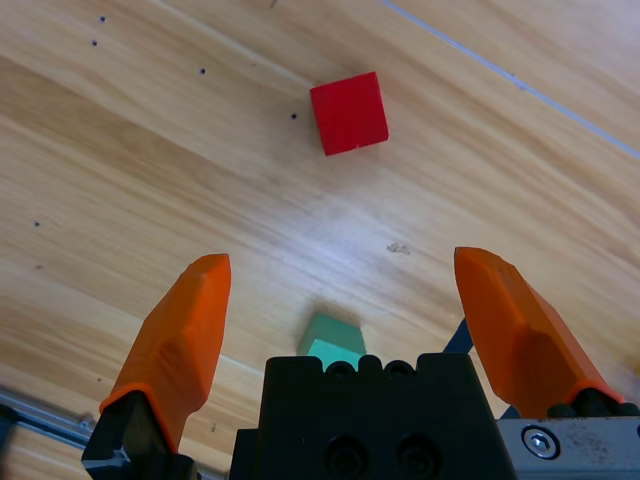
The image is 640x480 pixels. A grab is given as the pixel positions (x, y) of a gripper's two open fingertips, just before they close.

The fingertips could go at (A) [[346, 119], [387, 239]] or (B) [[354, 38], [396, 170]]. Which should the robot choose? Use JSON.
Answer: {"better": "B", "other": "finger_hits_object"}

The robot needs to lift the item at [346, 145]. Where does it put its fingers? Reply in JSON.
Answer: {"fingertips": [[300, 127], [393, 103]]}

